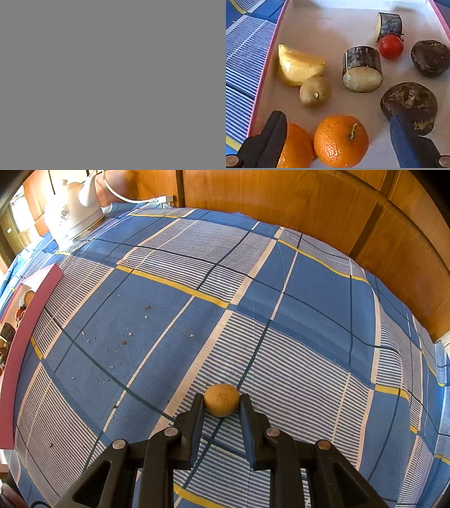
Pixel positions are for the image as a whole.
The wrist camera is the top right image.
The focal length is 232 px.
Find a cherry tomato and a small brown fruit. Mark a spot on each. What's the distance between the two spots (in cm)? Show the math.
Cherry tomato: pixel (391, 46), depth ≈ 23.3 cm
Small brown fruit: pixel (315, 92), depth ≈ 18.6 cm
Gap across the image ≈ 8.3 cm
Depth gap = 23.3 − 18.6 = 4.7 cm
Distance = √(gap across the image² + depth gap²) = √(8.3² + 4.7²) = 9.5 cm
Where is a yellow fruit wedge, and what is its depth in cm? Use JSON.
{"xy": [300, 70], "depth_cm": 20.1}
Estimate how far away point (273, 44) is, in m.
0.220
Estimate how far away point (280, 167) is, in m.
0.139
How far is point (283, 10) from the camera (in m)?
0.254
